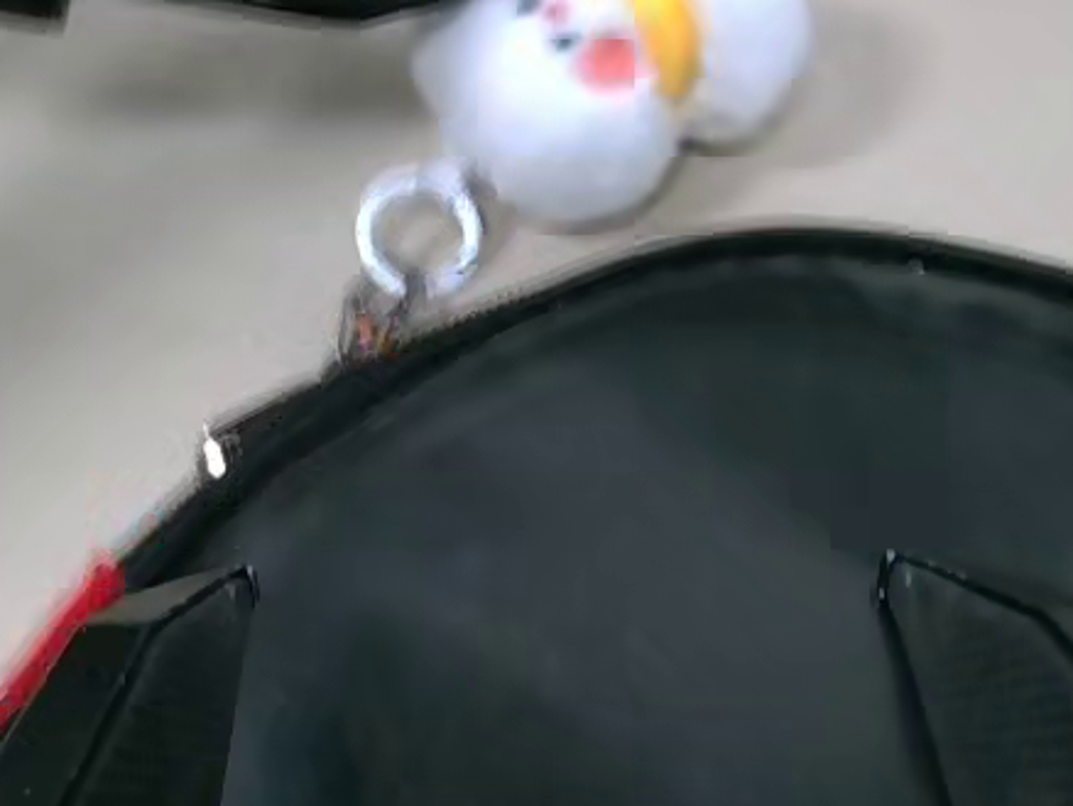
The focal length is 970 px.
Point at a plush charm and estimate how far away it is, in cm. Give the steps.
Location: (650, 37)
Opposite edges: (415, 73), (797, 73)
Apparent span = 797 - 415 = 382 px
Physical span: about 6.8 cm
Depth = focal length * physical span / apparent span = 970 * 6.8 / 382 = 17.3 cm
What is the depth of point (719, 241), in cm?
13.9
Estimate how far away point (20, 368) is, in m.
0.187
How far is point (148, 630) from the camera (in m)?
0.077
